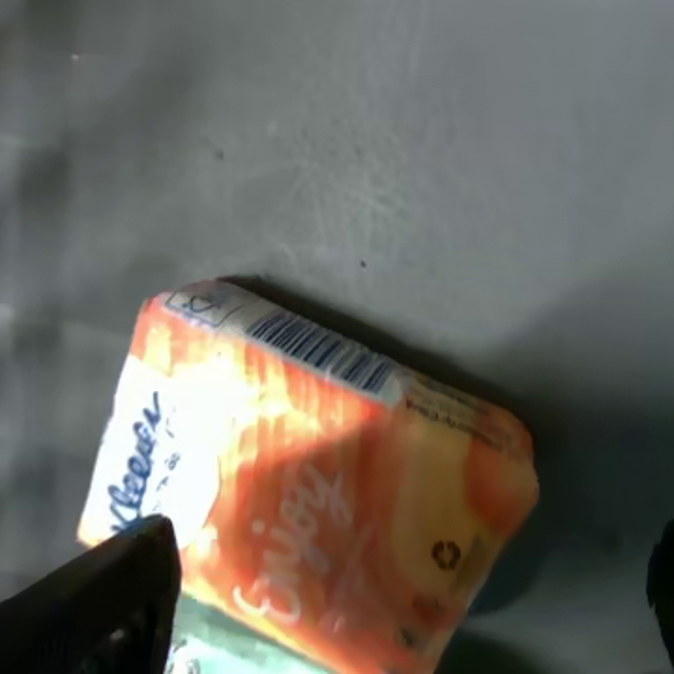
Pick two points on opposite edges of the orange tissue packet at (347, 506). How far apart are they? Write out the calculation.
True size ≈ 7.4 cm
Opposite edges: (115, 398), (490, 574)
Apparent size = sqrt((490 - 115)^2 + (574 - 398)^2) = 414 px
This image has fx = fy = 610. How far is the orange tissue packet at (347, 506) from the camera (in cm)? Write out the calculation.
Depth = focal length * true size / apparent size = 610 * 7.4 / 414 = 10.9 cm
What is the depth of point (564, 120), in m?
0.11
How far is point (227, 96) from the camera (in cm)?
11.8
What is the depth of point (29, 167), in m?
0.13
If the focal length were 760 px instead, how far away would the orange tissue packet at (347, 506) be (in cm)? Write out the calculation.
Depth = focal length * true size / apparent size = 760 * 7.4 / 414 = 13.6 cm
